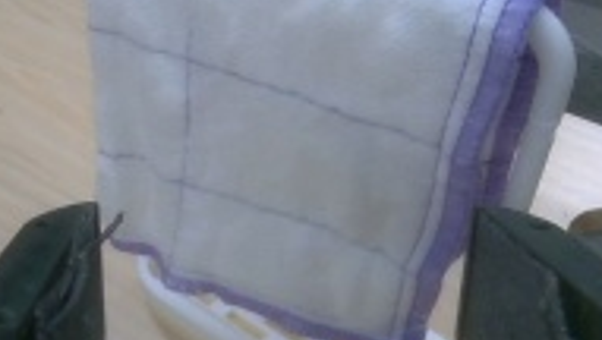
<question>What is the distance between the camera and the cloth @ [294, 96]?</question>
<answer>187 mm</answer>
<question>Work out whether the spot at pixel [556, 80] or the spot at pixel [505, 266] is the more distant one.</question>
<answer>the spot at pixel [556, 80]</answer>
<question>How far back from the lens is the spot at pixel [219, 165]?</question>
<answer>212 mm</answer>
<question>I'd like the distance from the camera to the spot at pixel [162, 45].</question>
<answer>200 mm</answer>
